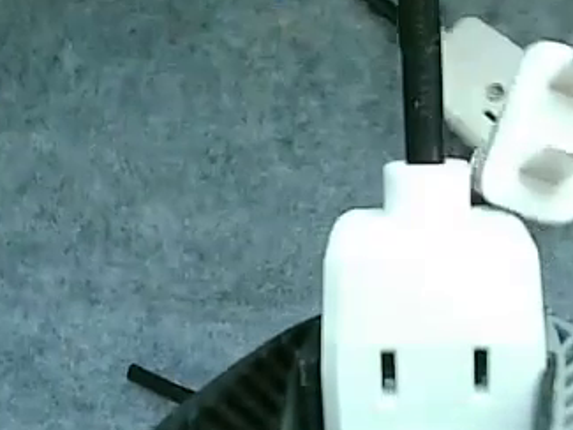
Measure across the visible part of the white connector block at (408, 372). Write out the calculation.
Physical span ≈ 3.2 cm
Opposite edges: (321, 372), (542, 372)
Span in pixels = 542 - 321 = 221 px
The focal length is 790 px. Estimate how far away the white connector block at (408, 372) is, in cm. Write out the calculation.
Distance from the camera = focal length × physical span / span in pixels = 790 × 3.2 / 221 = 11.4 cm
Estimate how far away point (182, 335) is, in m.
0.268
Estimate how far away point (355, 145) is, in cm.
26.3
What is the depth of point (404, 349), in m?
0.113
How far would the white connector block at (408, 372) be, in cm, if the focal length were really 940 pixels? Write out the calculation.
Distance from the camera = focal length × physical span / span in pixels = 940 × 3.2 / 221 = 13.6 cm
